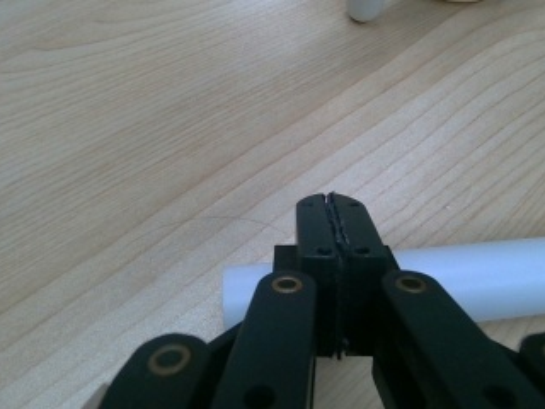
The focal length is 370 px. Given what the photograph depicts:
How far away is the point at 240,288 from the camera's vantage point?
9.4 cm

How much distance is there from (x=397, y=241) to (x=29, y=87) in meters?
0.167

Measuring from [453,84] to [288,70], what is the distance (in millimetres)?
75

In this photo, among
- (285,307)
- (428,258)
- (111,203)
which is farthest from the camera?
(111,203)

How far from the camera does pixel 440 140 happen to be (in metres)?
0.151

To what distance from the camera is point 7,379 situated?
0.390ft

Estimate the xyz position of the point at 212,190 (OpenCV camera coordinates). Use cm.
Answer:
(-2.3, -0.6, 14.3)

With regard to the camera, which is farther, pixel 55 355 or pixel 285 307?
pixel 55 355

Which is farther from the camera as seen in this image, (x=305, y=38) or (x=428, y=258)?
(x=305, y=38)

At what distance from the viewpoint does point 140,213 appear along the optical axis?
0.140m

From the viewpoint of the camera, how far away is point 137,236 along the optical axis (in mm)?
137

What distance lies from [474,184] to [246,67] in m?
0.109

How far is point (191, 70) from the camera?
0.543 ft

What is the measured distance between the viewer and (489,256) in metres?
0.118

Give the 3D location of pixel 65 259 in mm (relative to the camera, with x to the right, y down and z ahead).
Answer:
(-74, 20, 133)

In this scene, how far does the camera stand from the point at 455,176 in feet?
0.476

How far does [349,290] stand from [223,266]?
0.064m
